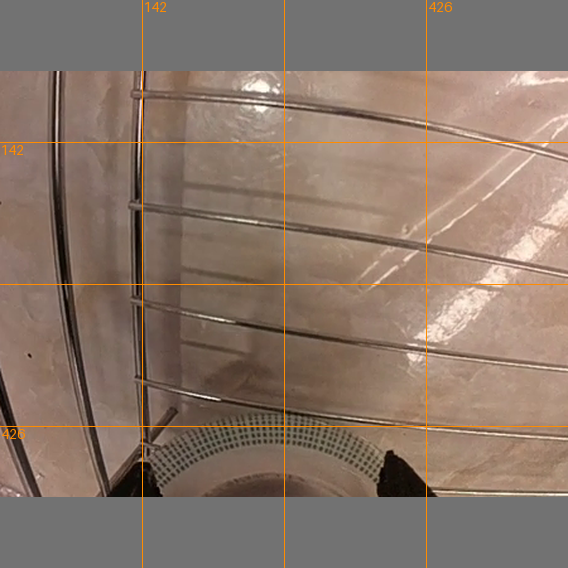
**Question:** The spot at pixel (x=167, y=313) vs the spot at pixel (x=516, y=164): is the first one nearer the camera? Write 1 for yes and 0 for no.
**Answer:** 0

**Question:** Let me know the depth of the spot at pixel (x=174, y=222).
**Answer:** 14.4 centimetres.

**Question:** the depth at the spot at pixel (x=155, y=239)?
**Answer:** 14.7 centimetres.

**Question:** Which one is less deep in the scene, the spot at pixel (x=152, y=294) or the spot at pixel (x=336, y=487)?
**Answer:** The spot at pixel (x=336, y=487).

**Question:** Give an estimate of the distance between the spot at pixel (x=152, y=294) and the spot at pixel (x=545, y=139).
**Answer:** 14.3 centimetres.

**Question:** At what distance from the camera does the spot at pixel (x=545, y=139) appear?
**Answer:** 11.7 centimetres.

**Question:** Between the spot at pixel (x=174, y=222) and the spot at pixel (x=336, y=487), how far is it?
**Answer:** 9.6 centimetres.

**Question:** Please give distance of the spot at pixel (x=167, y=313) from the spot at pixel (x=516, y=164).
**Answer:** 13.0 centimetres.

